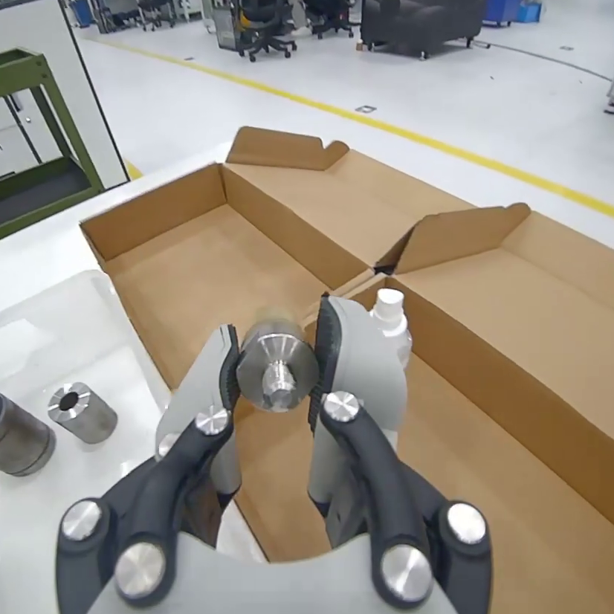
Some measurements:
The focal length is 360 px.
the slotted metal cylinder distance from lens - 30 cm
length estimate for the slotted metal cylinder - 6 cm
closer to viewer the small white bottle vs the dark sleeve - The small white bottle
